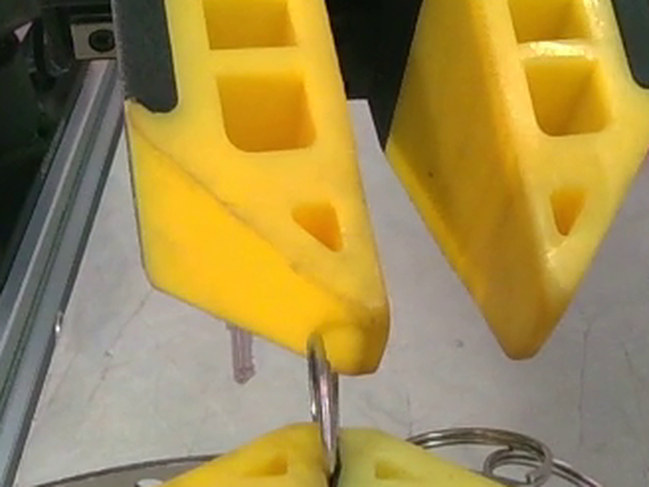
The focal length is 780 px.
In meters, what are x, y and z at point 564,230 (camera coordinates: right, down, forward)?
(0.029, -0.002, 0.095)

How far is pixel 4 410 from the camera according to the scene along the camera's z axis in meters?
0.320

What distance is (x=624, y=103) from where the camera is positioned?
0.326 ft

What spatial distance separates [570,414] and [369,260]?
0.261m

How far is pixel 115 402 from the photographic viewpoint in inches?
12.65

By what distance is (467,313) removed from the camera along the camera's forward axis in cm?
35.4

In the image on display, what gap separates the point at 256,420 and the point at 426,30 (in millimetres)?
225

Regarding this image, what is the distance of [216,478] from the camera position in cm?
7.9

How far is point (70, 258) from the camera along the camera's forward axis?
1.226 ft

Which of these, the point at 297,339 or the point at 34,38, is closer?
the point at 297,339

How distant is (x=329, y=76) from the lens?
9.1 centimetres

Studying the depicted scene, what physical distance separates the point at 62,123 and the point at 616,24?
0.381 meters

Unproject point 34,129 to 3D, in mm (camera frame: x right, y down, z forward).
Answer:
(-152, -60, 403)

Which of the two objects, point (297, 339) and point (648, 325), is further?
point (648, 325)

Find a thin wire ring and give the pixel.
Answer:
[325, 394]

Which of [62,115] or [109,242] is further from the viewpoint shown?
[62,115]

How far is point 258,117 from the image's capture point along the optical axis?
92mm

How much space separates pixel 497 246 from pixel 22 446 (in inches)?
10.32
